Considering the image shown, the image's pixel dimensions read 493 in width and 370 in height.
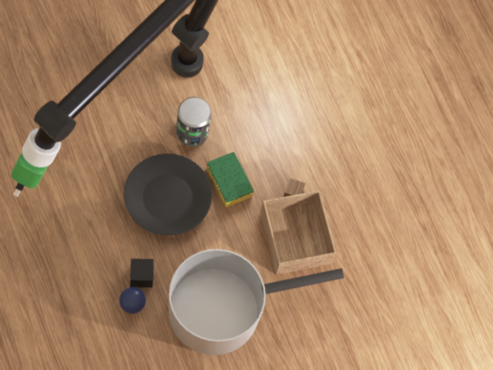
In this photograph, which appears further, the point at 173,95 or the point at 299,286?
the point at 173,95

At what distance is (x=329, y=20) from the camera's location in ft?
10.733

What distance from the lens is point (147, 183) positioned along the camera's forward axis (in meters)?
3.068

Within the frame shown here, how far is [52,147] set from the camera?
9.150ft

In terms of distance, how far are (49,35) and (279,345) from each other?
0.895 metres

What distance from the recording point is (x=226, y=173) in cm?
306.2

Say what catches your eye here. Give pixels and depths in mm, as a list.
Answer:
- cube (293, 187): 3059 mm
- ball (132, 300): 2909 mm

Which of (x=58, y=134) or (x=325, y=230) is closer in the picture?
(x=58, y=134)

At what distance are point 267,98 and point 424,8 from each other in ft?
1.488

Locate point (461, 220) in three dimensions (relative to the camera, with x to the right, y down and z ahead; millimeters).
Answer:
(481, 79, 3107)

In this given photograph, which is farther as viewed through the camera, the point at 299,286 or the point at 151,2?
the point at 151,2

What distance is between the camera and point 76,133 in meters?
3.103

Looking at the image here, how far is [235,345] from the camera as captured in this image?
2904 millimetres

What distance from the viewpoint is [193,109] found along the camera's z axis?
3029 mm

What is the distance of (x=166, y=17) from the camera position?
9.206 ft

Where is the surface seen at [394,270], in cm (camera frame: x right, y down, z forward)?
(32.4, 18.9, 304.6)

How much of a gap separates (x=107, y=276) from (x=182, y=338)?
0.217m

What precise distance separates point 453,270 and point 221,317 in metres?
0.527
